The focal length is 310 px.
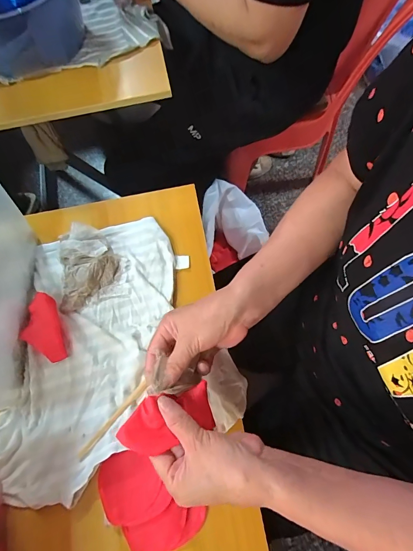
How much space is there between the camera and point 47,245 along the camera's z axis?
46.6 centimetres

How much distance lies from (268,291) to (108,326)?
0.222 meters

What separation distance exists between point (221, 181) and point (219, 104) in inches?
9.61

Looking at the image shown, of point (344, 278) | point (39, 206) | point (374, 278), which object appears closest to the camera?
point (374, 278)

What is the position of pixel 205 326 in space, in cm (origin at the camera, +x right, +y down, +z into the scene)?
(0.0, 5.1, 30.8)

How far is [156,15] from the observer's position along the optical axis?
1.810ft

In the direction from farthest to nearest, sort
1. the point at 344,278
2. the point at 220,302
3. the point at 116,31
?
the point at 116,31 > the point at 220,302 > the point at 344,278

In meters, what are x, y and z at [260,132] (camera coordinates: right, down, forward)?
(0.121, -0.316, 0.702)

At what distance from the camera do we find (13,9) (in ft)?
1.396

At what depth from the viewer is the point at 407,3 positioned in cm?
54.4

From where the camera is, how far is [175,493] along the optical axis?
27.1cm

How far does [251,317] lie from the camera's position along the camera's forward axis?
0.331 metres

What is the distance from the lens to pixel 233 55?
562mm

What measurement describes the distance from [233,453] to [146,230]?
311 millimetres

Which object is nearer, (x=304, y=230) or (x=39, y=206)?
(x=304, y=230)

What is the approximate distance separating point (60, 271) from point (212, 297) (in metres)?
0.249

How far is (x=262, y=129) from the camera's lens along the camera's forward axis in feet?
2.288

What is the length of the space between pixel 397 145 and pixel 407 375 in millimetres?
175

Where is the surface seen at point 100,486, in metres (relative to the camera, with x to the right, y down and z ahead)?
(-0.122, 0.244, 0.355)

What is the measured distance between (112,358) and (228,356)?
149 mm

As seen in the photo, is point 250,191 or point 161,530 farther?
point 250,191

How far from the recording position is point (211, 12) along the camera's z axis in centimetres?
52.5

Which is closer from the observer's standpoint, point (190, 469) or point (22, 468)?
point (190, 469)
